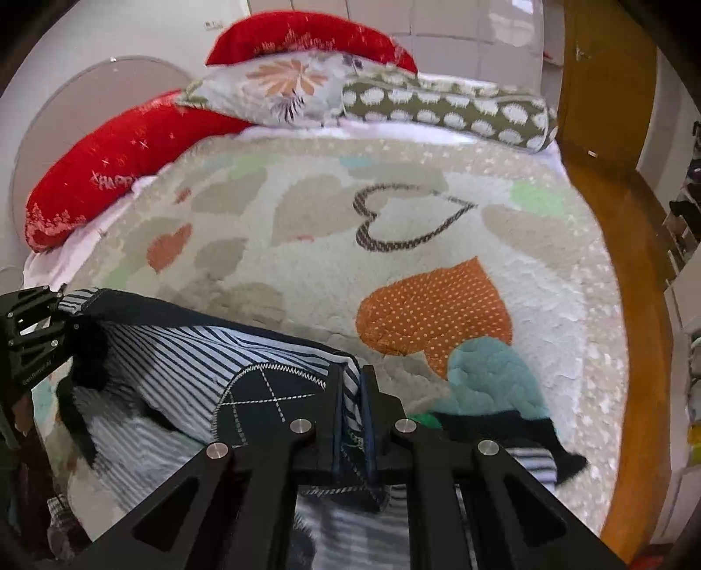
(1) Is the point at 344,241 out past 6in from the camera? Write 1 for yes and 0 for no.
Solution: 1
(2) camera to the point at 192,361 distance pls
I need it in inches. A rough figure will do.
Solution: 6in
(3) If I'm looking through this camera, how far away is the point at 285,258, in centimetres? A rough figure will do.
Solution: 25cm
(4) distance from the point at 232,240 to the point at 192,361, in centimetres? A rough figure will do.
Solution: 18cm
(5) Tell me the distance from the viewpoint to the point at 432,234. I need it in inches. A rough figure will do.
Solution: 9in
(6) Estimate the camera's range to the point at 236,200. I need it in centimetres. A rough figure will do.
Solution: 33cm
